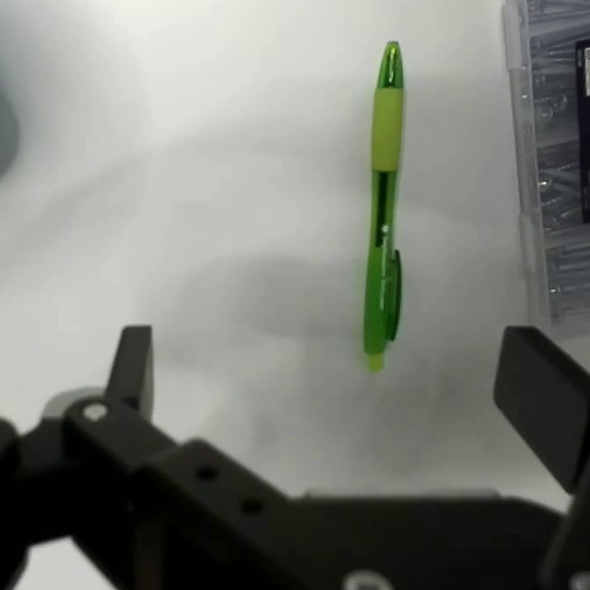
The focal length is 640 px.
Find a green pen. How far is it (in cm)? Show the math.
Location: (383, 197)
Opposite edges: (379, 368), (393, 41)
Apparent size = √((393 - 379)² + (368 - 41)²) = 327 px
Real size ≈ 13.5 cm
Distance = focal length · real size / apparent size = 640 · 13.5 / 327 = 26.4 cm
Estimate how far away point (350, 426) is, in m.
0.294
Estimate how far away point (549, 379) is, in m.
0.136
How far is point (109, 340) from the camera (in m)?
0.286
